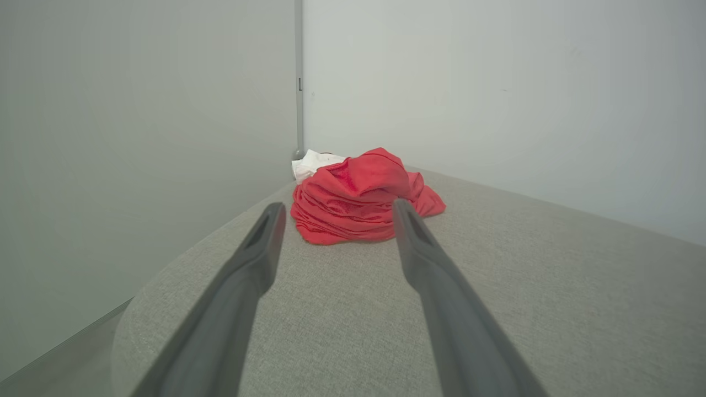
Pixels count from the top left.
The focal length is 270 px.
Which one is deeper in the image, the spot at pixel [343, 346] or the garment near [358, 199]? garment near [358, 199]
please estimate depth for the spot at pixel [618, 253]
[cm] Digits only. 32.9
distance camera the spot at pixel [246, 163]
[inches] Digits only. 29.3
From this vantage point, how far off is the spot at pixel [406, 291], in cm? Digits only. 27.0
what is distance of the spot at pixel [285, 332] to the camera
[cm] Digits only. 23.7
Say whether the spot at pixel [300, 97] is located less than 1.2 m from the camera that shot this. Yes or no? Yes.
